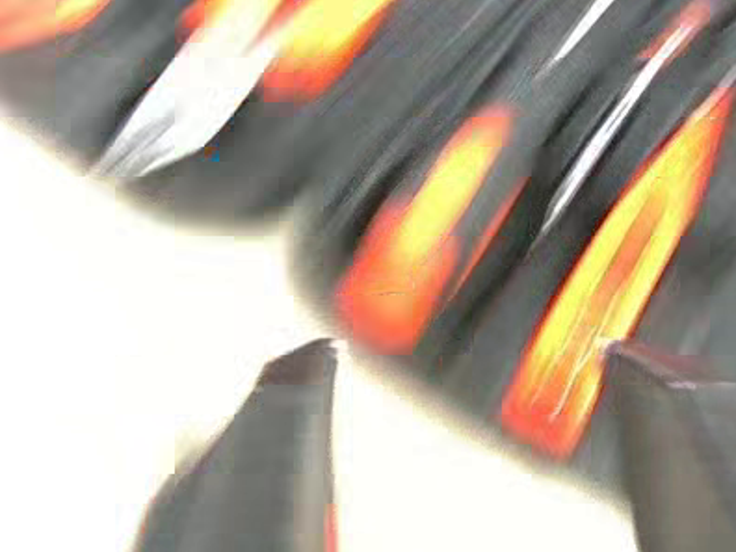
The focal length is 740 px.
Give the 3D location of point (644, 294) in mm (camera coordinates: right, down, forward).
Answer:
(62, 4, 163)

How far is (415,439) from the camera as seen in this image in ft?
0.503

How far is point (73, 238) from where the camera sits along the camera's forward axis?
174mm

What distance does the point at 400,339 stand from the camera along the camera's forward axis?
0.155 m

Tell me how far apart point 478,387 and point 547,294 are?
2.8cm

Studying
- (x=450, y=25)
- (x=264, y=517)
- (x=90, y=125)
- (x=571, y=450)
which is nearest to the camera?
(x=264, y=517)

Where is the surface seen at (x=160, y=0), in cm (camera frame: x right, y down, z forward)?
(-5.2, -7.0, 19.4)

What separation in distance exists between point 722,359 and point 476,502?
69 mm

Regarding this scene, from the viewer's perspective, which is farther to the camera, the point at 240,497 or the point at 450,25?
the point at 450,25

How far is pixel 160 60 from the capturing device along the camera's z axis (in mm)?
182

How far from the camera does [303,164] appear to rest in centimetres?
16.7

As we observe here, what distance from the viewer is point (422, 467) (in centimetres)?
14.9

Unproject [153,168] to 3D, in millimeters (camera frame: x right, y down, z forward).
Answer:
(-48, -24, 171)

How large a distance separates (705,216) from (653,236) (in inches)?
0.77

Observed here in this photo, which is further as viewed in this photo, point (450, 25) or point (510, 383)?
point (450, 25)

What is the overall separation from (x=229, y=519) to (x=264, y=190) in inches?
4.41

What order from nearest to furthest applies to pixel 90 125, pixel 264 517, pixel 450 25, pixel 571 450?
pixel 264 517
pixel 571 450
pixel 90 125
pixel 450 25

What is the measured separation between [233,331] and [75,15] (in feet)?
0.296

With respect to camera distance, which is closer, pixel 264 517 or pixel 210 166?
pixel 264 517

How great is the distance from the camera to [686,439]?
0.227ft

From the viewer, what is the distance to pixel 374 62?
0.188 m

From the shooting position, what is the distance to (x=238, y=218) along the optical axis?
171 millimetres

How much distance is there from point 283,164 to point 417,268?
0.125 ft
